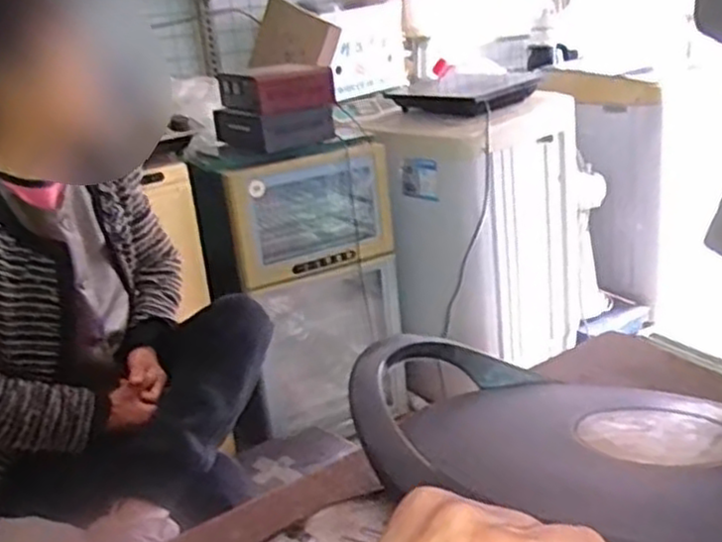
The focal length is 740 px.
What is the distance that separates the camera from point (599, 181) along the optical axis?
7.763 ft

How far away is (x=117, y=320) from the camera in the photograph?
1.202 m

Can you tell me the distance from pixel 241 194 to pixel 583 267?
1175 millimetres

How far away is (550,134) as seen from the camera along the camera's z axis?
6.776ft

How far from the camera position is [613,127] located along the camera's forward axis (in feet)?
8.140

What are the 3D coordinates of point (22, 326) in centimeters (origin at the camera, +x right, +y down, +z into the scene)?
(-49.2, 8.0, 108.1)

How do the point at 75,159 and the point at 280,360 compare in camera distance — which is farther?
the point at 280,360

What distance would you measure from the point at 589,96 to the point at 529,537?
2408 mm

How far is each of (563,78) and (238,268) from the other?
1.382 metres

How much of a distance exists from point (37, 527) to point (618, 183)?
6.911ft

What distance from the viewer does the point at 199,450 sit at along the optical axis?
111.2 cm

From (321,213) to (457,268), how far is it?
431mm

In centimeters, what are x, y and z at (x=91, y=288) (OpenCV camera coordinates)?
(-41.3, 2.7, 113.8)

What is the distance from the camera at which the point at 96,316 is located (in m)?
1.146

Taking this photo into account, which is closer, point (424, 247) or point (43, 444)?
point (43, 444)

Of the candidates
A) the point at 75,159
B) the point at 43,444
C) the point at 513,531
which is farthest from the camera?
the point at 75,159

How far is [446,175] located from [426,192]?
0.250ft

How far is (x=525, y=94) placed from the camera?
6.574ft

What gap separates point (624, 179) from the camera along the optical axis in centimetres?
254.5

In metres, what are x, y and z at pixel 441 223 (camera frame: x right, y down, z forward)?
(0.220, -0.130, 1.997)

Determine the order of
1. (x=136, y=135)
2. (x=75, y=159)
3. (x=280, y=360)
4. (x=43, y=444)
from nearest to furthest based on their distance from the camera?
(x=43, y=444), (x=75, y=159), (x=136, y=135), (x=280, y=360)

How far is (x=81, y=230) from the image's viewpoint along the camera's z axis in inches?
43.67

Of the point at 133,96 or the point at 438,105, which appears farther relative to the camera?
the point at 438,105
